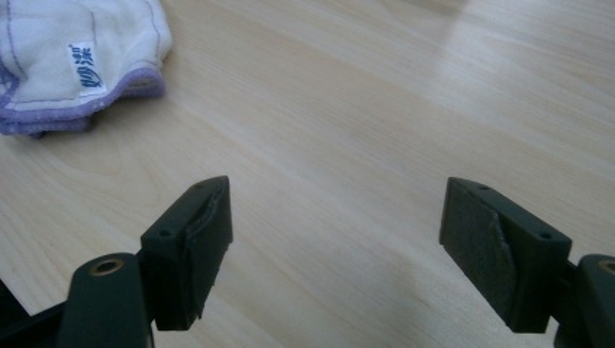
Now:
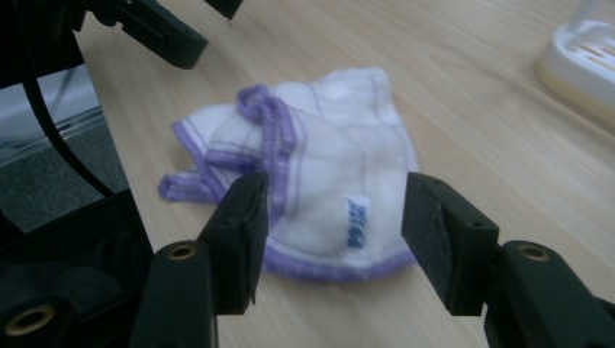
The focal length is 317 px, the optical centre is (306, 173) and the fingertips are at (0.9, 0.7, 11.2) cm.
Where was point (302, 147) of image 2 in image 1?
[7, 8]
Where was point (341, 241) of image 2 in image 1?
[75, 83]
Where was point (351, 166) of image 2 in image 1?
[76, 21]
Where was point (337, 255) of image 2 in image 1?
[76, 97]
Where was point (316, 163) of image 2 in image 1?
[28, 20]
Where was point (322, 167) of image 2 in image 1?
[35, 22]
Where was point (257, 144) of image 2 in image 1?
out of view
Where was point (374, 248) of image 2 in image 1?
[115, 84]
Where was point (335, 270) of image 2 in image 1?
[77, 108]
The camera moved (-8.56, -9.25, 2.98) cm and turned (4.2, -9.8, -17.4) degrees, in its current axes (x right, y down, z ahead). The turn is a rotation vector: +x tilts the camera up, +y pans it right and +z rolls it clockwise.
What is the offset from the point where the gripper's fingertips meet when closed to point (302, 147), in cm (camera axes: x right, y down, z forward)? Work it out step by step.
Match in image 1: (7, 8)
Lens distortion: small
Without the rotation = (7, 8) rotated by (-4.2, 9.8, 17.4) degrees = (152, -8)
Shift in y = -8 - 147 = -155 px
Pixels from centre = -8 - 173 = -181 px
Depth = (focal length · move down - pixels from centre · move ahead) / shift = (317 · (-9.25) - (-181) · 2.98) / (-155) = (-2932.25 - (-539.38)) / (-155) = -2392.87 / (-155) = 15.4 cm
Right of the camera = (x - centre x) · depth / focal length = (302 - 306) · 15.4 / 317 = -0.2 cm
Down from the camera = (y - centre y) · depth / focal length = (147 - 173) · 15.4 / 317 = -1.3 cm
From the fingertips = (right, down, depth) - fingertips = (-0.2, -1.3, 15.4) - (0.9, 0.7, 11.2) = (-1.1, -2.0, 4.2) cm
Between the fingers? no
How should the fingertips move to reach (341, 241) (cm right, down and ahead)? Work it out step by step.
Match in image 1: (75, 83)
Lens distortion: small
Without the rotation = (75, 83) rotated by (-4.2, 9.8, 17.4) degrees = (181, 65)
Shift in y = 65 - 241 = -176 px
Pixels from centre = 65 - 173 = -108 px
Depth = (focal length · move down - pixels from centre · move ahead) / shift = (317 · (-9.25) - (-108) · 2.98) / (-176) = (-2932.25 - (-321.84)) / (-176) = -2610.41 / (-176) = 14.8 cm
Right of the camera = (x - centre x) · depth / focal length = (341 - 306) · 14.8 / 317 = 1.6 cm
Down from the camera = (y - centre y) · depth / focal length = (241 - 173) · 14.8 / 317 = 3.2 cm
From the fingertips = (right, down, depth) - fingertips = (1.6, 3.2, 14.8) - (0.9, 0.7, 11.2) = (0.7, 2.5, 3.6) cm
Between the fingers? no
